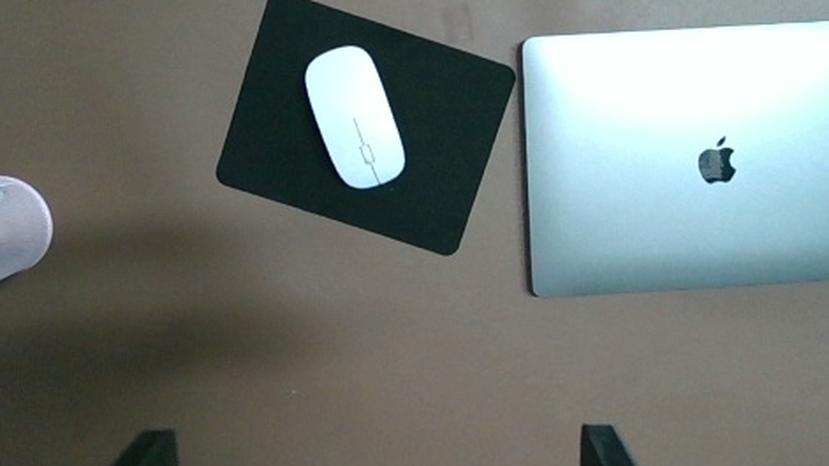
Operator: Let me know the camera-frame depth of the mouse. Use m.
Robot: 0.525 meters
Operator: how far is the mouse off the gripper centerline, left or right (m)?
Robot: left: 0.051 meters
